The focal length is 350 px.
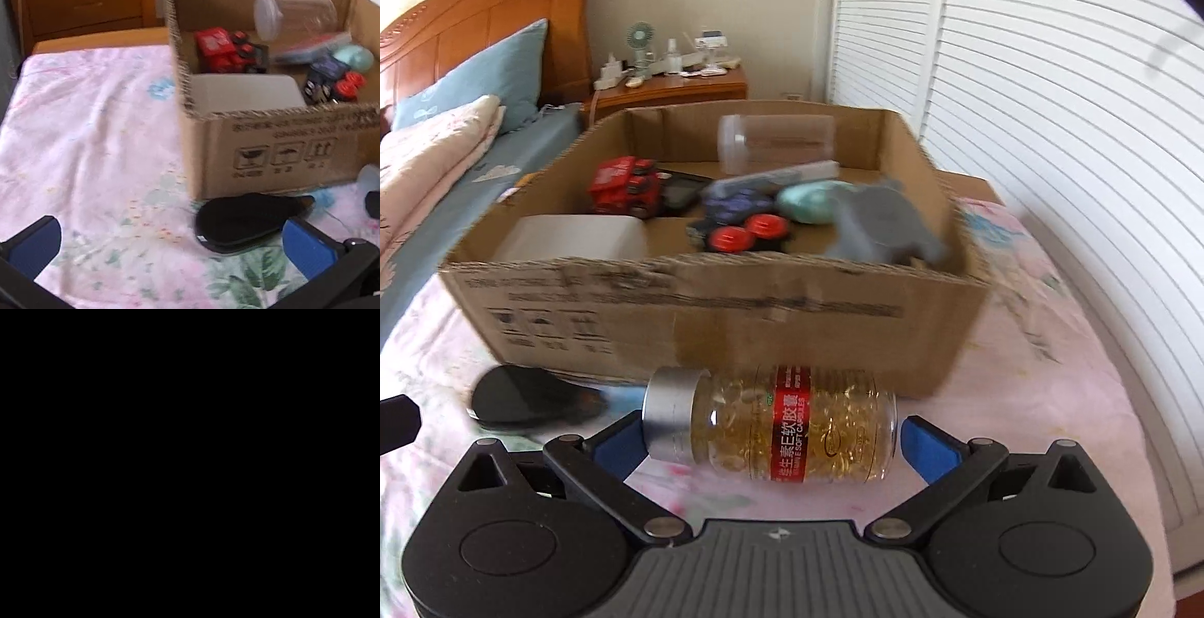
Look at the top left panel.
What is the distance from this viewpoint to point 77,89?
0.33 m

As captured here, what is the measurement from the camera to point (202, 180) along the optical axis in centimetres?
22.0

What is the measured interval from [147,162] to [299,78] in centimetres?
17.1

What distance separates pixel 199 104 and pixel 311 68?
0.410 ft

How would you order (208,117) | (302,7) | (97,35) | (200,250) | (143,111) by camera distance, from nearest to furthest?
(208,117) < (200,250) < (143,111) < (302,7) < (97,35)

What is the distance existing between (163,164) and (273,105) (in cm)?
9.5

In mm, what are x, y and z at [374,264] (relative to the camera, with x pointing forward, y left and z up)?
(83, -51, -31)

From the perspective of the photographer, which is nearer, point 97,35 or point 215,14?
point 215,14

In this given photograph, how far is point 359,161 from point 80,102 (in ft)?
0.83

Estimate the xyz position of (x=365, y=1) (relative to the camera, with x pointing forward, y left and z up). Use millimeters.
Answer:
(363, -224, 188)

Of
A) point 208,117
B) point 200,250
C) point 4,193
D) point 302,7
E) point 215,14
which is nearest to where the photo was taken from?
point 208,117

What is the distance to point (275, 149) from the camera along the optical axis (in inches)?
8.23

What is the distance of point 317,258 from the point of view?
10.7cm

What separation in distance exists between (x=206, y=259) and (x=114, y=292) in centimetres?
6.0

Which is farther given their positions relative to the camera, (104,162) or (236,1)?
(236,1)

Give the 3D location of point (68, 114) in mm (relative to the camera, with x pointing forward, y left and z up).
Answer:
(308, 113, 37)

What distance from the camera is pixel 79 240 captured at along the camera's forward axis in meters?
0.22

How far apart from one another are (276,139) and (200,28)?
242mm

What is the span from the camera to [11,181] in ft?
0.82

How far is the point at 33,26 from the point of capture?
3.212 ft

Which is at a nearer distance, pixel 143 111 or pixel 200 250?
pixel 200 250

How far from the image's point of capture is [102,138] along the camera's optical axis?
286mm

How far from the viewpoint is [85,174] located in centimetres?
25.8
